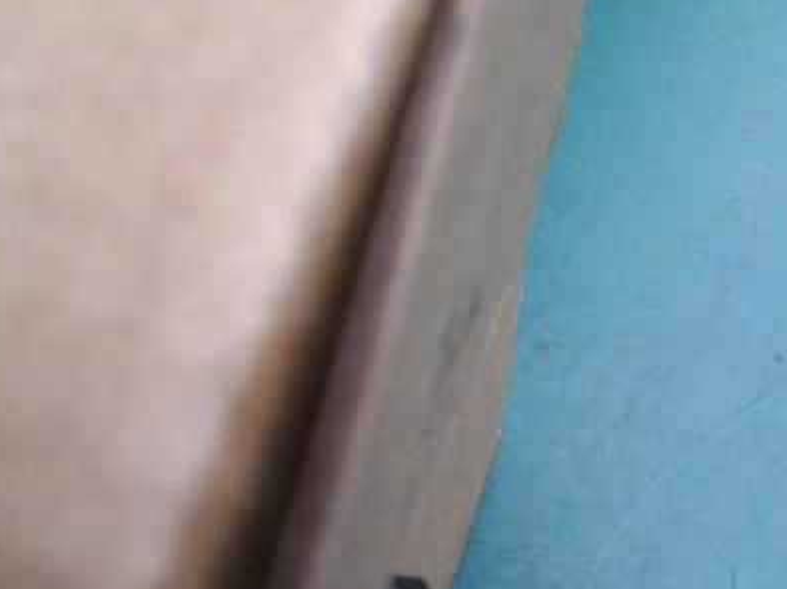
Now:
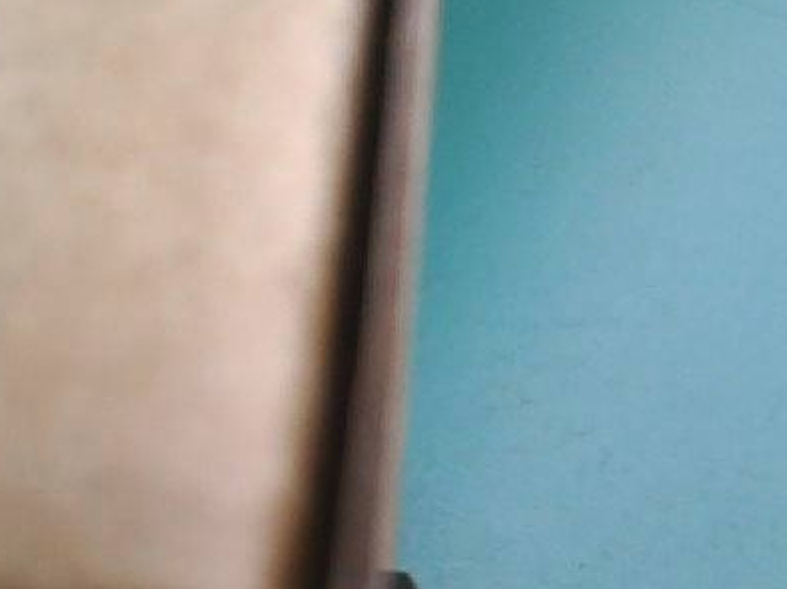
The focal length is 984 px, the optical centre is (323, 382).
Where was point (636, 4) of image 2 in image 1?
out of view
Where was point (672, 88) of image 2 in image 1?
out of view
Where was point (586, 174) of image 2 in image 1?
out of view
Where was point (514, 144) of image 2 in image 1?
out of view
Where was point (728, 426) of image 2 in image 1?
out of view
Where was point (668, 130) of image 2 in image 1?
out of view
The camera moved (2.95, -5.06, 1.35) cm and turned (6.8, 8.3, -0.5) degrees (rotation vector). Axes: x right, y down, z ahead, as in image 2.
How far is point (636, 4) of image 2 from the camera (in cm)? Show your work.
Same point in image 1: out of view, so can't triangulate
Depth by eye: about 34.3 cm
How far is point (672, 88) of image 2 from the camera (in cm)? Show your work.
Same point in image 1: out of view, so can't triangulate
Depth by eye: about 32.4 cm
